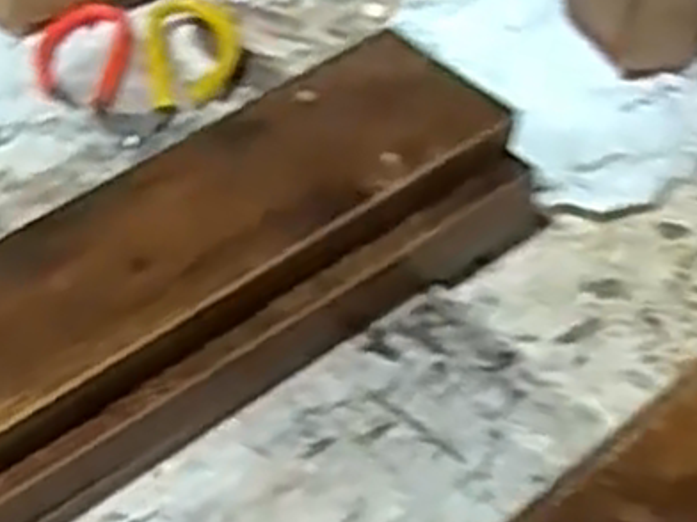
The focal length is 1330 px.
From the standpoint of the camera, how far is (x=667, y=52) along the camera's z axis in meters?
0.733

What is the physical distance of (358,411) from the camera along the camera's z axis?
57.4 cm

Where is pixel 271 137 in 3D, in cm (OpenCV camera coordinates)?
(-3.4, -5.5, 59.2)

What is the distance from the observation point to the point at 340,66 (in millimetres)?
633

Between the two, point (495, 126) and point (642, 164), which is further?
point (642, 164)

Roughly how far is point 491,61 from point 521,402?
220mm

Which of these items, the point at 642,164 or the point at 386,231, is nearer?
the point at 386,231

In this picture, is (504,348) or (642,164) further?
(642,164)

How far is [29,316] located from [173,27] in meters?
0.295

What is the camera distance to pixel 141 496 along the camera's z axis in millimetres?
540

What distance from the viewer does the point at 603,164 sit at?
687 mm

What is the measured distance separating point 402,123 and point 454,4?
7.81 inches

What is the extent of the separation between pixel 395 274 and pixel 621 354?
0.105m

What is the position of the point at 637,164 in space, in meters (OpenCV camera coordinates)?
(0.141, -0.049, 0.684)

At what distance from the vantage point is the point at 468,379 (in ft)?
1.922

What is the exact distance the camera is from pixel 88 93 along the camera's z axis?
0.707 metres

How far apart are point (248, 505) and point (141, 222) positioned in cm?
12.3

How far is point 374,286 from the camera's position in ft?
1.962

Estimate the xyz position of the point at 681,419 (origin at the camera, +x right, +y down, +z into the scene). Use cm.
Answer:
(10.9, 5.2, 46.7)

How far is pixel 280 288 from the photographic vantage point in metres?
0.559

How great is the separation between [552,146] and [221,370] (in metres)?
0.239
